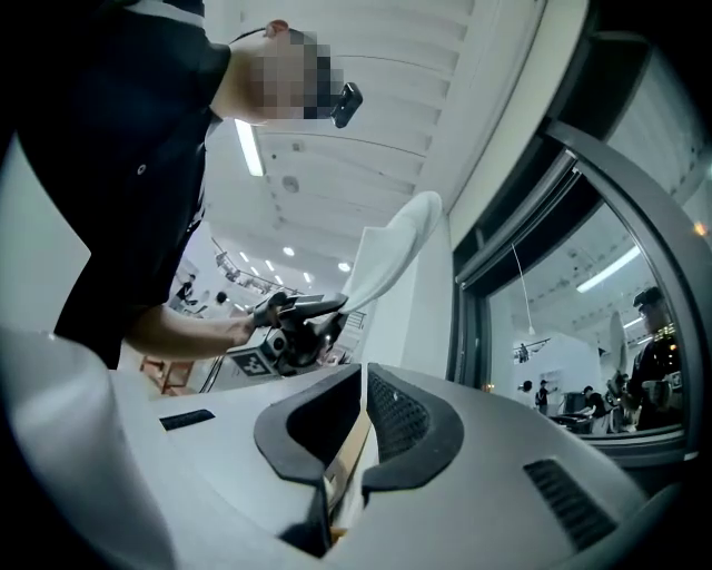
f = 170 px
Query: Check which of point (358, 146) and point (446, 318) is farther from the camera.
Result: Point (358, 146).
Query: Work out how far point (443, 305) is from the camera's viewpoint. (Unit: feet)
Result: ~2.9ft.
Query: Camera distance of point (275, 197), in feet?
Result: ~6.9ft.
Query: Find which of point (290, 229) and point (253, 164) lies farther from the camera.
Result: Point (290, 229).
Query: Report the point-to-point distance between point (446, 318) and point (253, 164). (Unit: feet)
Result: ~7.1ft.
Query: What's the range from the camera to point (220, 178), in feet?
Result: ~6.1ft.
